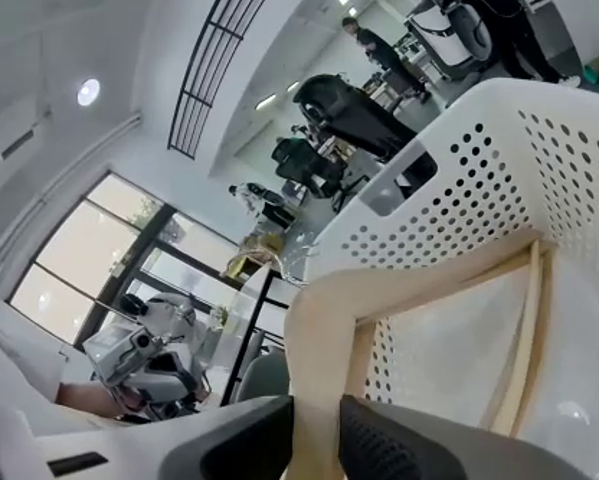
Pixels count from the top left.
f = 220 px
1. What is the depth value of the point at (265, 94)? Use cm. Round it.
415 cm
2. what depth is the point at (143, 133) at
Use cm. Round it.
457 cm
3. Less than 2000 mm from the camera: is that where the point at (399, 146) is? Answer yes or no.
yes
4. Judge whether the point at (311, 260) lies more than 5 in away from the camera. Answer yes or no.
yes
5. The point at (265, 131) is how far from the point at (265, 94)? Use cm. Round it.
82 cm
